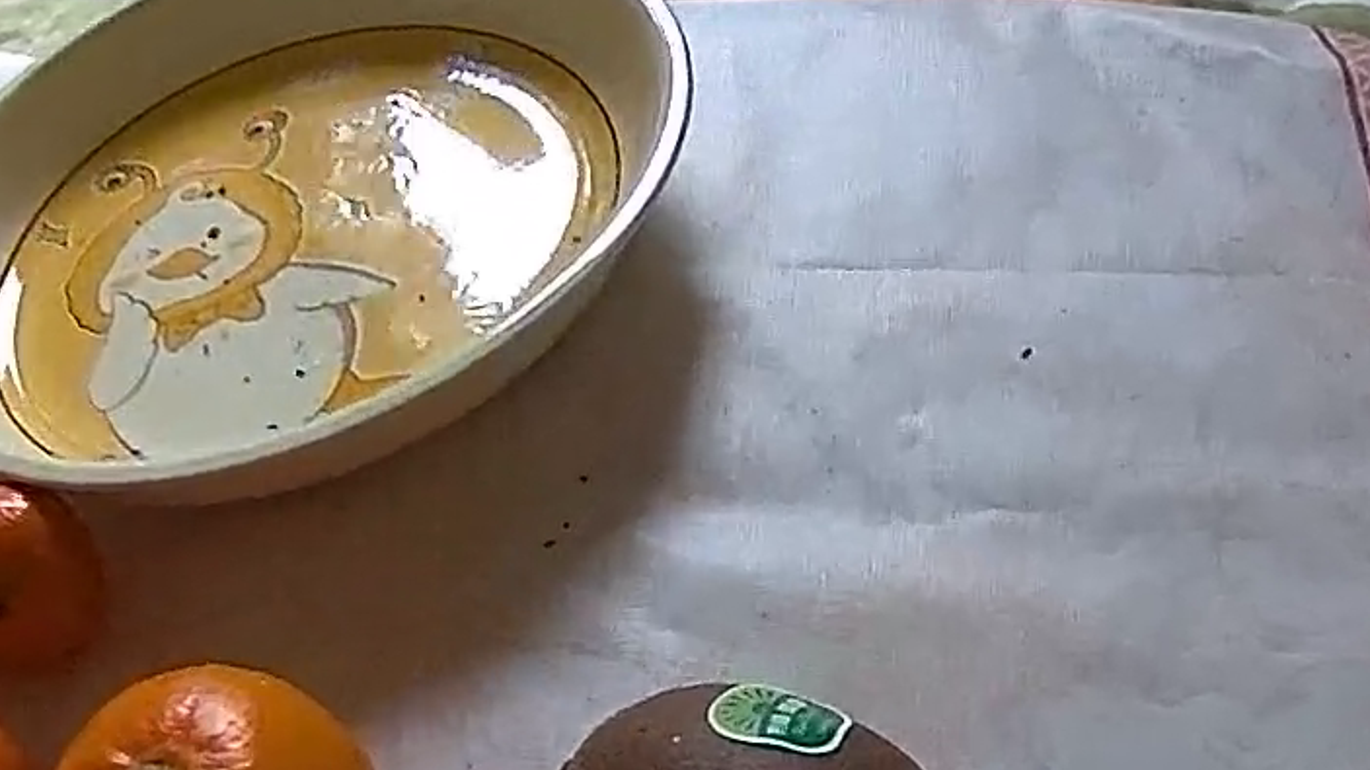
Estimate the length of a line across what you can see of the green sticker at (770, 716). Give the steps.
True size ~ 2.0 cm
Edges: (711, 706), (847, 731)
Size in the image = sqrt((847 - 711)**2 + (731 - 706)**2) = 138 px
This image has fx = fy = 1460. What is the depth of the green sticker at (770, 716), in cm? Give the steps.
Distance = focal length * true size / size in the image = 1460 * 2.0 / 138 = 21.2 cm
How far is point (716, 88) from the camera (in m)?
0.362
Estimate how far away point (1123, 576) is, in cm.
26.6
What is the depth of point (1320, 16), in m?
0.639
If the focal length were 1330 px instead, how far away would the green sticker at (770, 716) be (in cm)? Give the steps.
Distance = focal length * true size / size in the image = 1330 * 2.0 / 138 = 19.3 cm
